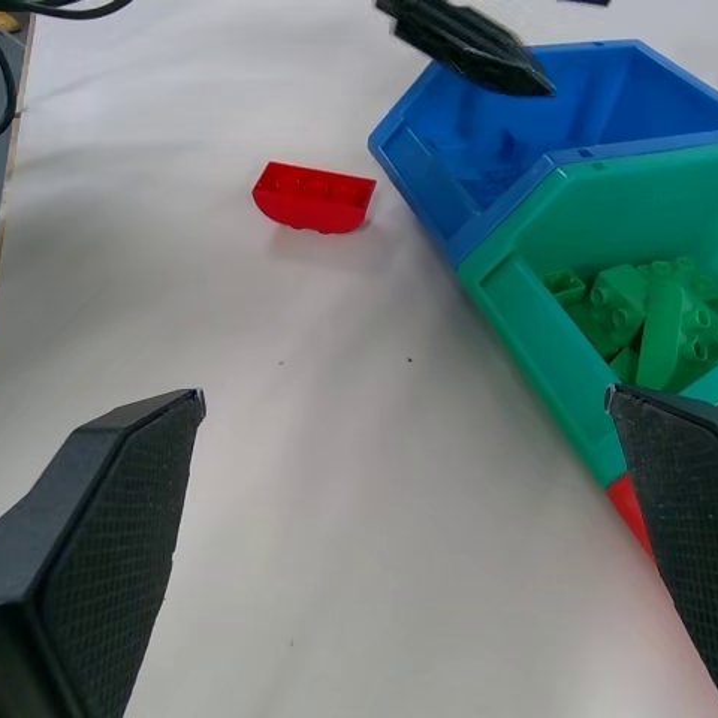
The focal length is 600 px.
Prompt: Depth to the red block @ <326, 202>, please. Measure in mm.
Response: 316

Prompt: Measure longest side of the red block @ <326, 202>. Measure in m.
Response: 0.061

